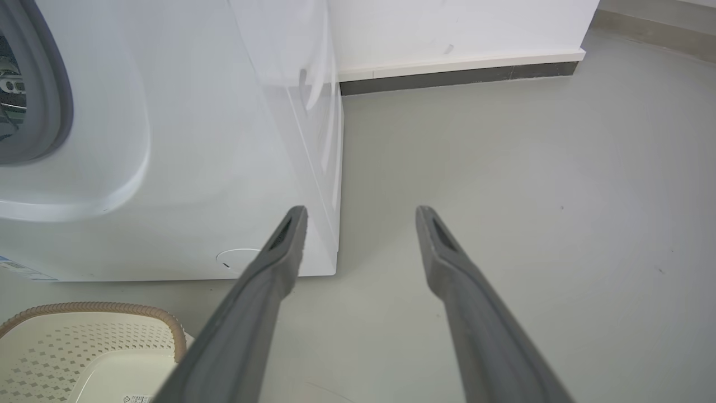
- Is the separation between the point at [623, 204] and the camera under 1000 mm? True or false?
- True.
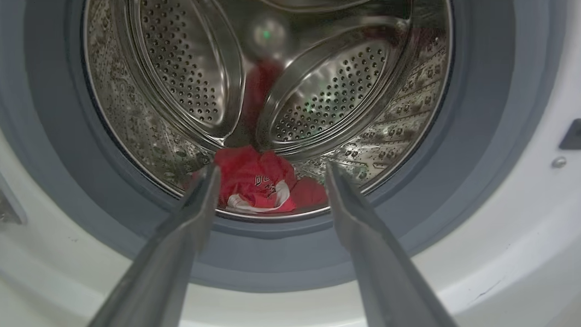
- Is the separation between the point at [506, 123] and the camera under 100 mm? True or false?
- False.
